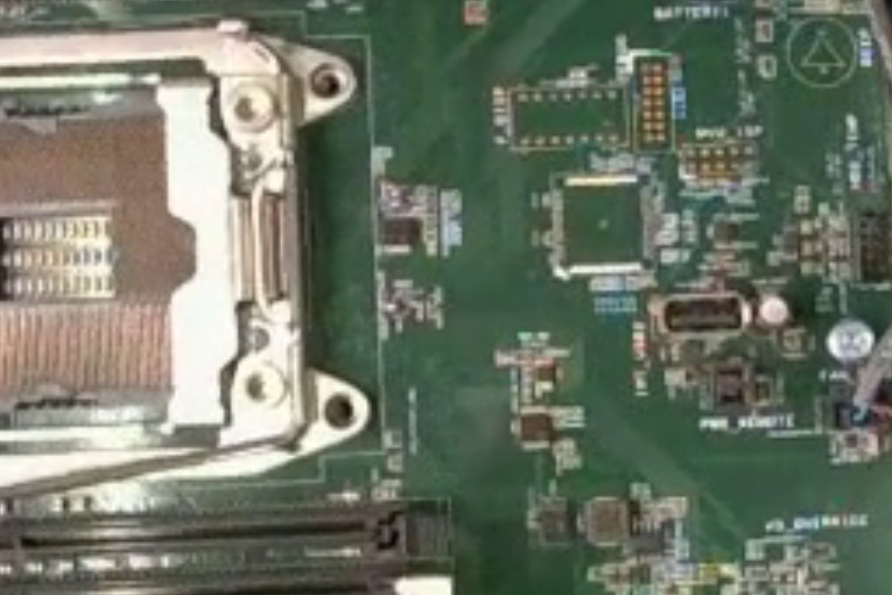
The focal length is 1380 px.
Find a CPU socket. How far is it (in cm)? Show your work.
Position in the image: (43, 229)
Edge pixels: (42, 35), (61, 475)
Apparent size = sqrt((61 - 42)^2 + (475 - 35)^2) = 440 px
Actual size ≈ 7.4 cm
Depth = focal length * actual size / apparent size = 1380 * 7.4 / 440 = 23.2 cm
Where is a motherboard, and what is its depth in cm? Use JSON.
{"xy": [152, 341], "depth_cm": 23.1}
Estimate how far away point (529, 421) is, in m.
0.23
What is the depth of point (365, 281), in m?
0.24
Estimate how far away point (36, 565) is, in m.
0.23
